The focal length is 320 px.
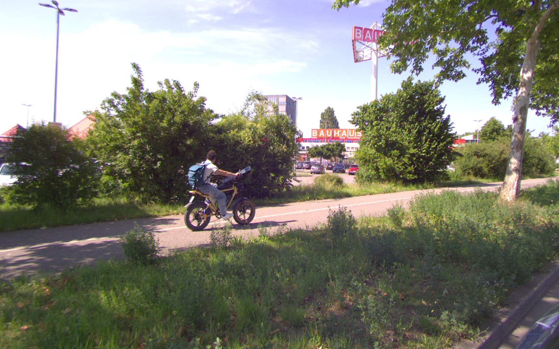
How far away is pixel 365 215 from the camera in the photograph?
28.6 ft

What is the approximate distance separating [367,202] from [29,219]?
31.3 ft

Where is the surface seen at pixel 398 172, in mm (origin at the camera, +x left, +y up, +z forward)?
(-7013, 89, 18744)

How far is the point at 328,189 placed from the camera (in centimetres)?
1468

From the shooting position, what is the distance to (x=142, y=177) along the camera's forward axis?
9.93 m

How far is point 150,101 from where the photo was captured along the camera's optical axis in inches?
383

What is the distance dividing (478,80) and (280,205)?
9574mm

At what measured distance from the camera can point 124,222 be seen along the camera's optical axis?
773 centimetres

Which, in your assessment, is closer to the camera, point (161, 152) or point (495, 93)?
point (161, 152)

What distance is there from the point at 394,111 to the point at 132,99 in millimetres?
16400

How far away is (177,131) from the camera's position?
32.4 ft

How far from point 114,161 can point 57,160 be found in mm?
1405

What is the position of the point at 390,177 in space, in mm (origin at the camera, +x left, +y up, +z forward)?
(-6335, -173, 18212)

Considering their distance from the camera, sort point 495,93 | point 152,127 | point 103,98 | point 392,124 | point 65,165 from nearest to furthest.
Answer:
point 65,165 < point 103,98 < point 152,127 < point 495,93 < point 392,124

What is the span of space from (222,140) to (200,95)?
64.6 inches

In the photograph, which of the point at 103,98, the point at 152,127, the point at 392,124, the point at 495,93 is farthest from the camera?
the point at 392,124

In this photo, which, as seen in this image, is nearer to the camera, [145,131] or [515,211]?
[515,211]

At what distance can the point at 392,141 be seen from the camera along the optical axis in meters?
19.1

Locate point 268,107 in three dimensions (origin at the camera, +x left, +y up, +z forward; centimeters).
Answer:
(43, 254, 1260)

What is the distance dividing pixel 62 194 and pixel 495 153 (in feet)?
98.4

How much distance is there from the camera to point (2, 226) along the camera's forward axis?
6.91 m

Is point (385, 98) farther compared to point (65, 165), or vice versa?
point (385, 98)

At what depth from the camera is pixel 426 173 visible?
1958 centimetres
